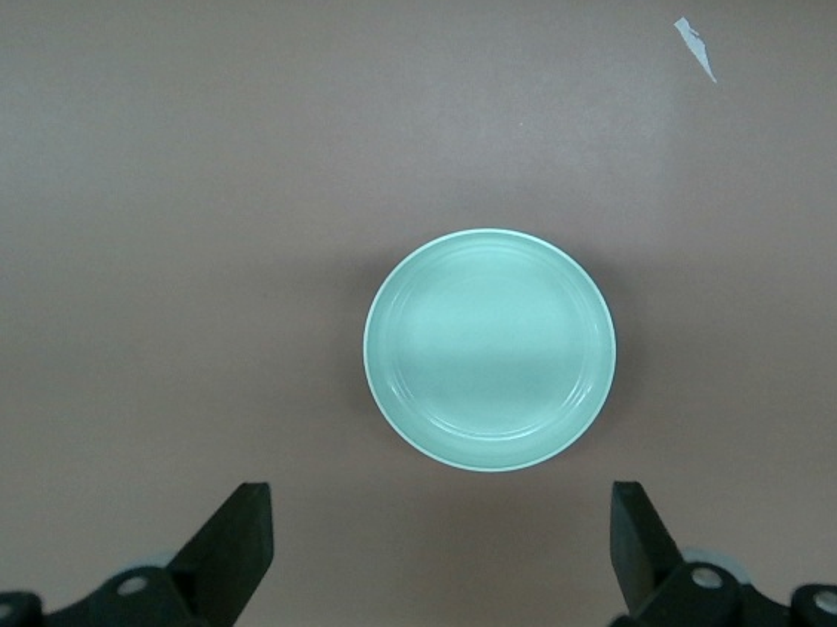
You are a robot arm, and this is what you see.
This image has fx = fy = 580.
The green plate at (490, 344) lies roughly 0.312 meters from the fingertips.
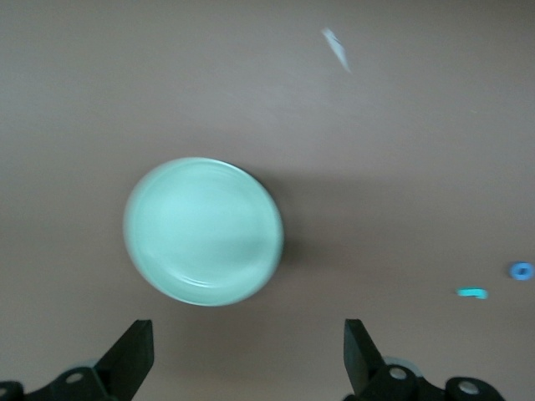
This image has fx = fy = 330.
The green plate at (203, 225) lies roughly 0.288 meters from the fingertips.
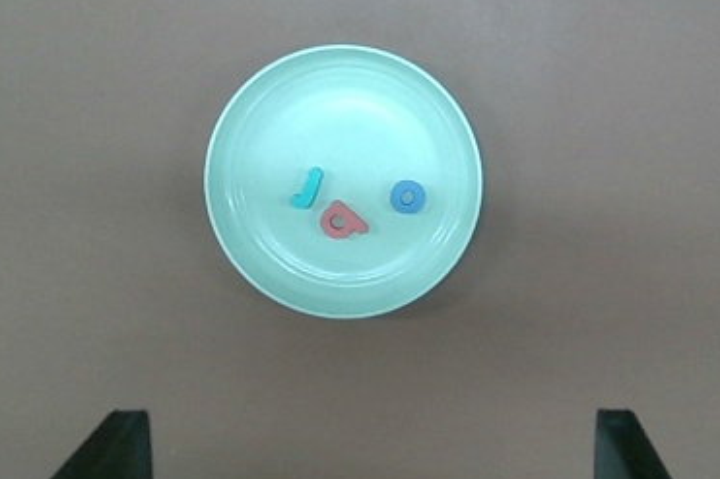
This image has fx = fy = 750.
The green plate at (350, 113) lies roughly 0.404 meters from the fingertips.
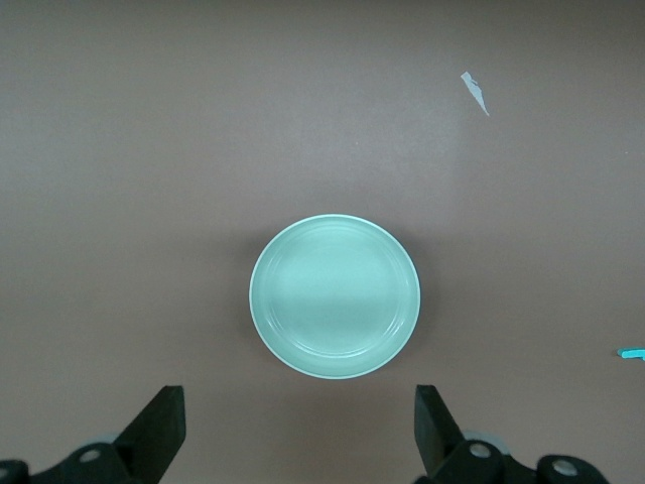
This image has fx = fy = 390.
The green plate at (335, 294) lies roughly 0.314 meters from the fingertips.
